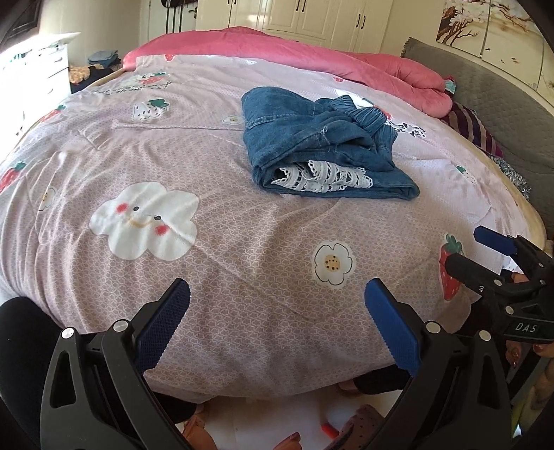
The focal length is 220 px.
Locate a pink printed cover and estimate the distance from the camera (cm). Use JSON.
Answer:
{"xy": [170, 156], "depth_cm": 19.4}

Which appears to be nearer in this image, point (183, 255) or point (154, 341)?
point (154, 341)

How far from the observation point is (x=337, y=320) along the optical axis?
0.447ft

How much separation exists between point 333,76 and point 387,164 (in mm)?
603

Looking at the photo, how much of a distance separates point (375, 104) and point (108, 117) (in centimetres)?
60.9

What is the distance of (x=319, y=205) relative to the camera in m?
0.180

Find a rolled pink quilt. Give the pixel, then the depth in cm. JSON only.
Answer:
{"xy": [311, 50], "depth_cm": 59.3}

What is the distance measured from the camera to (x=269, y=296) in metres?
0.133

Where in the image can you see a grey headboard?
(494, 89)

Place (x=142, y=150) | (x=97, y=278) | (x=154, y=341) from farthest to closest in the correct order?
(x=142, y=150) → (x=97, y=278) → (x=154, y=341)

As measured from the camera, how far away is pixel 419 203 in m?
0.209

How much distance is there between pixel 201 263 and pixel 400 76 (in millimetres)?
1343

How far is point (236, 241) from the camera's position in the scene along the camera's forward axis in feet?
0.480

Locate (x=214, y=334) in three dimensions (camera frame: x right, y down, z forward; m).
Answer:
(-0.038, 0.068, 0.118)

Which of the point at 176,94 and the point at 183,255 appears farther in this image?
the point at 176,94

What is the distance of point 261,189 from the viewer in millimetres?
183

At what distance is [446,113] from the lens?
2.652 feet

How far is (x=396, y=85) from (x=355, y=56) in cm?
45.6

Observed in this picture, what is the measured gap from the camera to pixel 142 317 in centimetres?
6.9

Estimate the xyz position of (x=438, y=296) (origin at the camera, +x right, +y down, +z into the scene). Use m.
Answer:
(0.159, 0.071, 0.160)
